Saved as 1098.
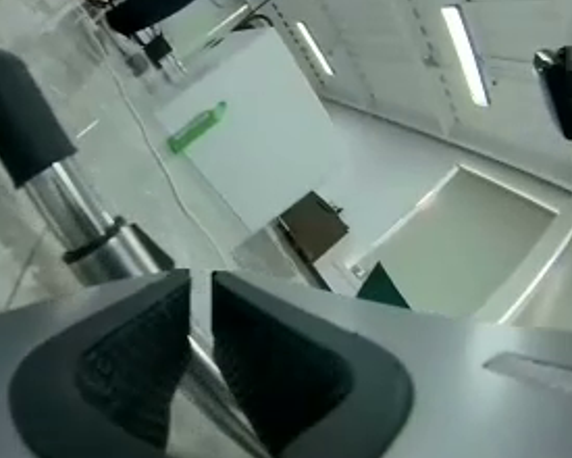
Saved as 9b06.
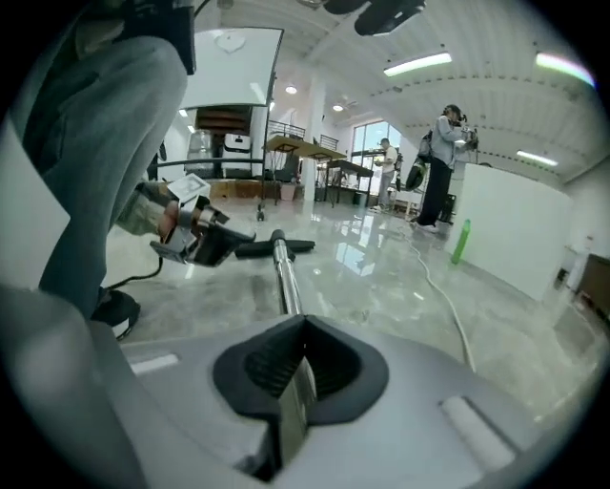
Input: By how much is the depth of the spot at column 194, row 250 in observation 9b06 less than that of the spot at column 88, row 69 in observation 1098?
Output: 0.30 m
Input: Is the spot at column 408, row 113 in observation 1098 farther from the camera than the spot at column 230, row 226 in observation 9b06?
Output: yes
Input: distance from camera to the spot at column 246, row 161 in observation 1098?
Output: 1.24 m
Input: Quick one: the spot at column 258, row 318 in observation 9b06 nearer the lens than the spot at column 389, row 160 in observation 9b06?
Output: yes
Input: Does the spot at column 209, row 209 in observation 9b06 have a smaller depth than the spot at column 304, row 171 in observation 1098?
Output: yes
